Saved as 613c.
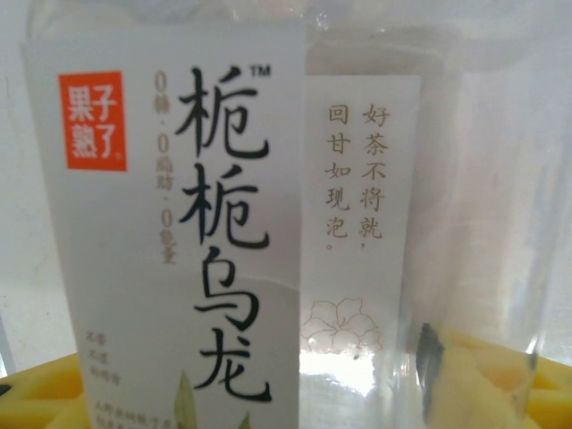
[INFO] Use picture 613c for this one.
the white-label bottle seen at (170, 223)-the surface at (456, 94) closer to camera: white-label bottle seen at (170, 223)
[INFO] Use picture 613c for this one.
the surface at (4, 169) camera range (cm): 10
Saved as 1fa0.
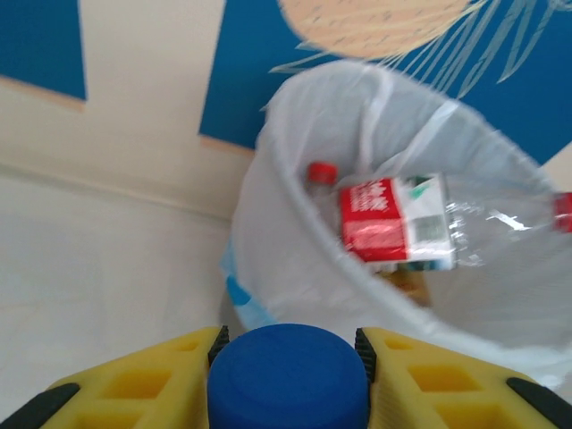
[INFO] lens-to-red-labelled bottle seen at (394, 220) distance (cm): 29
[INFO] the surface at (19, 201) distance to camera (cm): 42
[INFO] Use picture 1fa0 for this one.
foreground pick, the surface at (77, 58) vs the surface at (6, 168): surface at (77, 58)
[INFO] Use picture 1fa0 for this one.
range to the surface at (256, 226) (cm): 23
